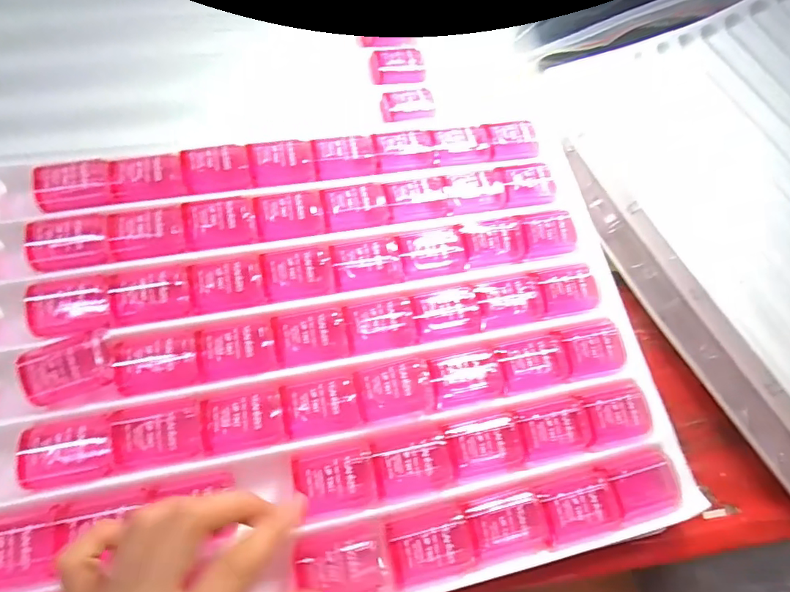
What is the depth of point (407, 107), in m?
0.401
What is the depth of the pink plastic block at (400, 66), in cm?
42.4
